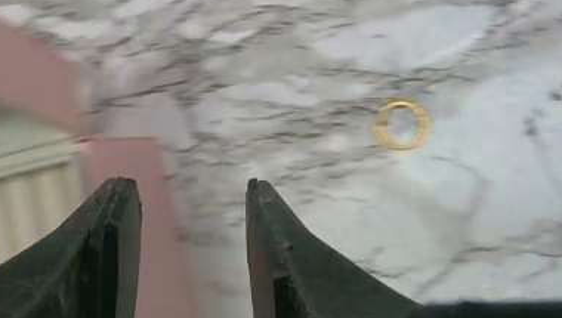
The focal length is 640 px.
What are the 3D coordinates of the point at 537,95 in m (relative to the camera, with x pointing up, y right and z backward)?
(0.027, 0.105, -0.276)

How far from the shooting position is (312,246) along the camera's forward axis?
0.103 meters

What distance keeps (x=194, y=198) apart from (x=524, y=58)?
0.509 ft

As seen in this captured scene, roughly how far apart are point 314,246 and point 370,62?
0.193 metres

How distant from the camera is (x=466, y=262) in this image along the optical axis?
28.3 cm

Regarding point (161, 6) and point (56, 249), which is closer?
point (56, 249)

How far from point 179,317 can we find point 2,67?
0.142 metres

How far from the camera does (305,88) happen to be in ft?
0.947

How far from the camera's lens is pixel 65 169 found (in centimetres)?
23.1

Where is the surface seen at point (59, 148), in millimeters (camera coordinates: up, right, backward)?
(4, -78, -221)

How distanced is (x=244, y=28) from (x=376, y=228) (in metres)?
0.106

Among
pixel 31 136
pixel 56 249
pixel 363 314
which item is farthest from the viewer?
pixel 31 136

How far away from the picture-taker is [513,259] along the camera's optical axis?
0.280 meters

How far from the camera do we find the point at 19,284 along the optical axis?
84 mm

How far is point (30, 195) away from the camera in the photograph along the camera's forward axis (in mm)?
237

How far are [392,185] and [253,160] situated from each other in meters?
0.062

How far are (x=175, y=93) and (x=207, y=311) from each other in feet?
0.334

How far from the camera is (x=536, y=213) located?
27.8 cm

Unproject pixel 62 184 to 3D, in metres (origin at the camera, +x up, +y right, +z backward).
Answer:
(-0.009, -0.082, -0.234)

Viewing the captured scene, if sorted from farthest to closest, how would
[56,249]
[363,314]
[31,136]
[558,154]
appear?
[558,154] → [31,136] → [56,249] → [363,314]

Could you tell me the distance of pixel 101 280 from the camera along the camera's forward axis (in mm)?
104

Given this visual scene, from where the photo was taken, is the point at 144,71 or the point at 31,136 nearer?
the point at 31,136
